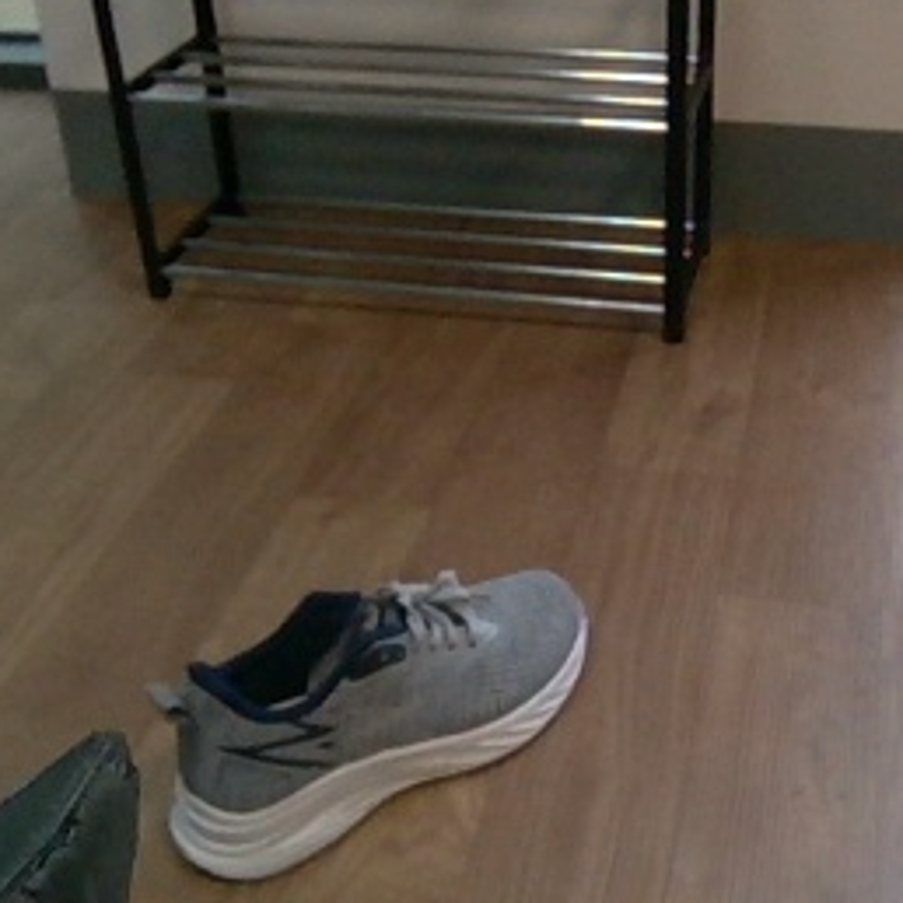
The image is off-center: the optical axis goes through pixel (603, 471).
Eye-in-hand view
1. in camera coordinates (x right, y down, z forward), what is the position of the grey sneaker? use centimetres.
(-10.2, 10.9, 71.7)
